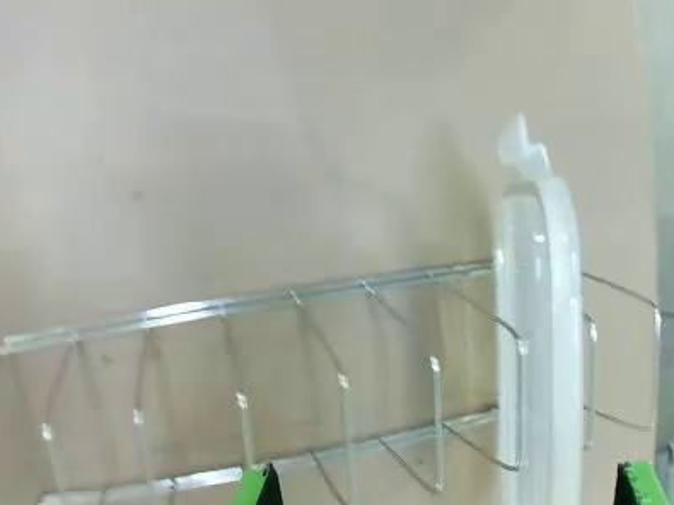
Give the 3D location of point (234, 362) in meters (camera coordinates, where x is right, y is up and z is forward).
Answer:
(-0.052, -0.055, 0.307)

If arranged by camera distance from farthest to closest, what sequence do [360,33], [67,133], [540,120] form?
[540,120] > [360,33] > [67,133]

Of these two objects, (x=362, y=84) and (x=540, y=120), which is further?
(x=540, y=120)

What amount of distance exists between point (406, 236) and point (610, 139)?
5.67 inches

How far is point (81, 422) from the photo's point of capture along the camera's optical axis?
0.955ft

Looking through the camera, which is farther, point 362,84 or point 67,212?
point 362,84

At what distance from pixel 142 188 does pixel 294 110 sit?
0.083 metres

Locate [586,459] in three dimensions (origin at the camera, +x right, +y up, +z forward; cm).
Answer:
(16.2, -13.6, 36.7)

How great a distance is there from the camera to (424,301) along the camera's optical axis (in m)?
0.329

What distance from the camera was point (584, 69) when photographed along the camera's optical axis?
33.9cm

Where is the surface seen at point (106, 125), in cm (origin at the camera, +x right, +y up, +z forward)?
(-11.2, 6.2, 28.2)

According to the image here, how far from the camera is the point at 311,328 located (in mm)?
315

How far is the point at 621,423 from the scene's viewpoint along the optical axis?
0.371 metres

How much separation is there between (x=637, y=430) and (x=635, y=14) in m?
0.279

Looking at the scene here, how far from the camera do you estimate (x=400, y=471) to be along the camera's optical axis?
1.100 feet

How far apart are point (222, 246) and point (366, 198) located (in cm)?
7.6

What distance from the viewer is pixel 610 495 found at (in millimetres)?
375

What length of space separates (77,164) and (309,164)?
115mm

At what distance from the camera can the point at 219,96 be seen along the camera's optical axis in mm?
294

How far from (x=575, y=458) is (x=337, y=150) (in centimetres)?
19.3

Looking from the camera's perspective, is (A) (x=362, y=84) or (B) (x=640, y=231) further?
(B) (x=640, y=231)

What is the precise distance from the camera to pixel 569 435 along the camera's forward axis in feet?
0.566

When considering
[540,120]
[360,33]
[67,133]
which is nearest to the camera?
[67,133]
